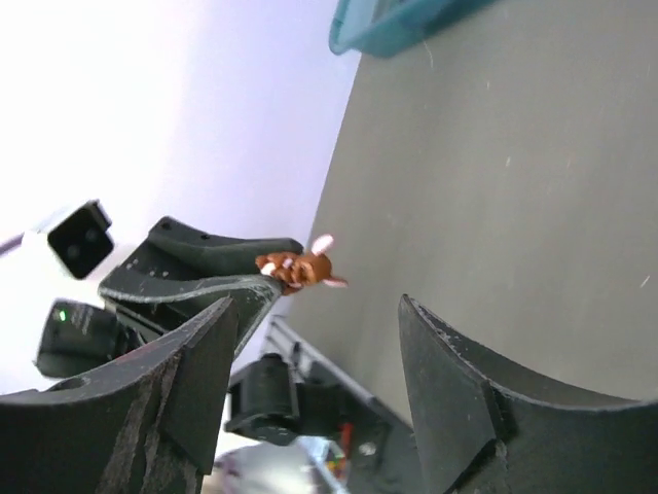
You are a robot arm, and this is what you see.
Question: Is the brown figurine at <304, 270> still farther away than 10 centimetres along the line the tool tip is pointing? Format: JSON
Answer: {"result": false}

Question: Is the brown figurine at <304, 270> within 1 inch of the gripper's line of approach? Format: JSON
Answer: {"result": false}

